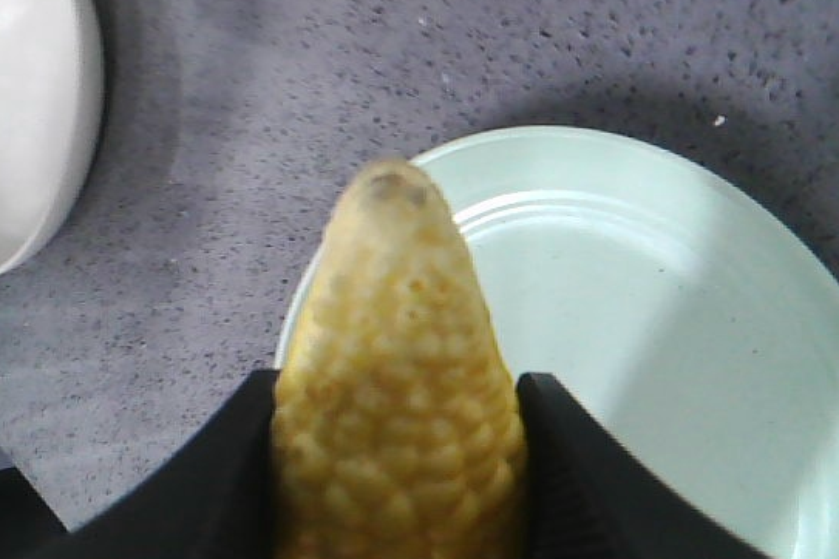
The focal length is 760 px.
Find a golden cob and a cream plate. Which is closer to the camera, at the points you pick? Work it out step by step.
Golden cob: at (400, 447), depth ~ 9.1 cm
Cream plate: at (641, 283), depth ~ 21.7 cm
Depths: 9.1 < 21.7
Closer: golden cob
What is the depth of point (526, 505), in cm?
10.5
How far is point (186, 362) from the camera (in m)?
0.355
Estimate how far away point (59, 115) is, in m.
0.428
